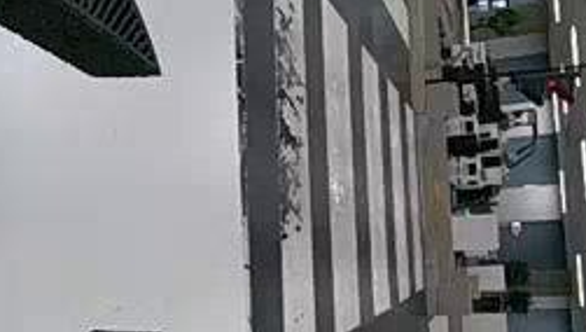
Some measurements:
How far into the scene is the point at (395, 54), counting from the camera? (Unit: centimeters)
approximately 569.4 cm
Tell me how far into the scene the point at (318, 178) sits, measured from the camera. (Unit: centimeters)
approximately 305.7 cm
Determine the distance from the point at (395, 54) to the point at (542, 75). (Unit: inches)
approximately 76.7 in
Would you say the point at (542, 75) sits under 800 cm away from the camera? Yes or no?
yes
